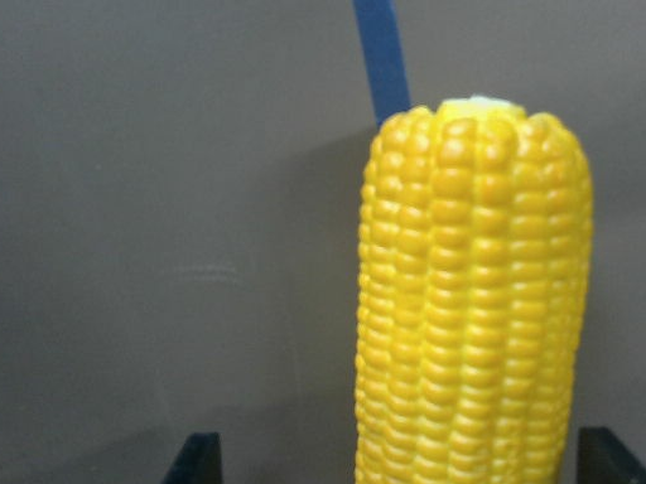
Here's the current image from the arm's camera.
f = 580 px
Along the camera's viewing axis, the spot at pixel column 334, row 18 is 141 mm out.
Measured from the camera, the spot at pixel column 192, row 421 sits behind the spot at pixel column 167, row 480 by 33 mm.
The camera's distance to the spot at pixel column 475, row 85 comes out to 149 mm.
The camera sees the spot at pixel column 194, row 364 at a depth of 154 mm.
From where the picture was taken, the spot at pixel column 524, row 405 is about 117 mm away.
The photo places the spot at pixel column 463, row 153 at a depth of 108 mm.
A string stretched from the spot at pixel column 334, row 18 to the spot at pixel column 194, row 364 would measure 95 mm.
